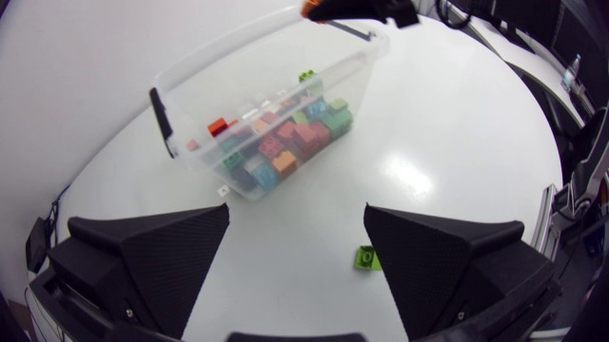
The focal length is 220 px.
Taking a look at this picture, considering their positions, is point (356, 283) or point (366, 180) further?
point (366, 180)

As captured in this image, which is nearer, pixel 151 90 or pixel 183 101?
pixel 151 90

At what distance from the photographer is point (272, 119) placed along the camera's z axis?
0.184 metres

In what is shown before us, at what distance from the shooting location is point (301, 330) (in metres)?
0.216

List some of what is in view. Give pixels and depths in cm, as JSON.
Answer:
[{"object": "black clip", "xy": [160, 109], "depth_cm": 19.0}, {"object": "green brick", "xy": [366, 256], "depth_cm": 24.7}, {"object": "container", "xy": [229, 47], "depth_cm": 28.4}]

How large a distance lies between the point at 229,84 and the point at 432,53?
56.8 centimetres

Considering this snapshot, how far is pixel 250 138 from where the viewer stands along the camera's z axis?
7.08 inches

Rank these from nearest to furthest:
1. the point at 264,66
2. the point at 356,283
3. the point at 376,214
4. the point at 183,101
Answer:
the point at 376,214 → the point at 356,283 → the point at 183,101 → the point at 264,66

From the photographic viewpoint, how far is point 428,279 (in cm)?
5.0

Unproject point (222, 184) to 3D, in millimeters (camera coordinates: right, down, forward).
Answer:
(-122, 50, 343)

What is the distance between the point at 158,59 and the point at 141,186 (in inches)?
12.96

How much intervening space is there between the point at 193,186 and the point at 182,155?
214 mm

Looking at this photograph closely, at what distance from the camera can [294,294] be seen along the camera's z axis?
0.803 ft

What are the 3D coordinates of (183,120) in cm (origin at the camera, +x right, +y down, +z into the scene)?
(-14.7, -4.5, 25.2)

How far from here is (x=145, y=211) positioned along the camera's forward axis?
328 mm

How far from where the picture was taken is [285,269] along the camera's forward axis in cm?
26.5

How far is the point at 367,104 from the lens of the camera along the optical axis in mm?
402

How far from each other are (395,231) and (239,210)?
27.8 centimetres
